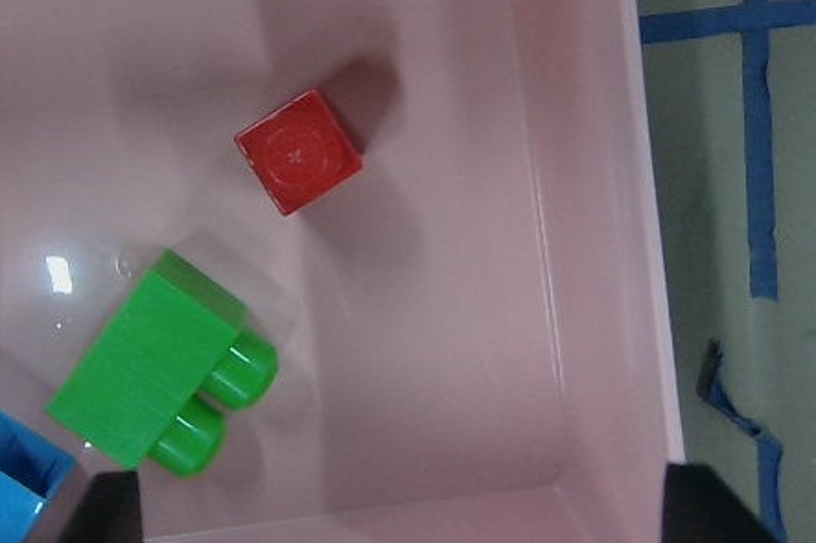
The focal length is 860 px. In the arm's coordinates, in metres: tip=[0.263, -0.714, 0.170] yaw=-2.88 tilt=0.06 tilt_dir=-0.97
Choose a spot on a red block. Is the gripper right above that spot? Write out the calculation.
Red block: pixel (299, 150)
Going straight down, the gripper lands at: (375, 309)
Offset right in the image ~ -0.025 m
Offset up in the image ~ 0.062 m
Image right, in the arm's axes = (cos(yaw), sin(yaw)) = (cos(-2.88), sin(-2.88)) = (-0.966, -0.259)
Image up, in the arm's axes = (-sin(yaw), cos(yaw)) = (0.259, -0.966)
Move = offset right * image right + offset up * image up = -0.025 * (-0.966, -0.259) + 0.062 * (0.259, -0.966) = (0.040, -0.053) m
Target = tip + move = (0.263, -0.714) + (0.040, -0.053) = (0.303, -0.767) m
Length of the move = sqrt(0.040**2 + (-0.053)**2) = 0.066 m
Lined up (within 0.02 m)? 0.066 >= 0.02, so no
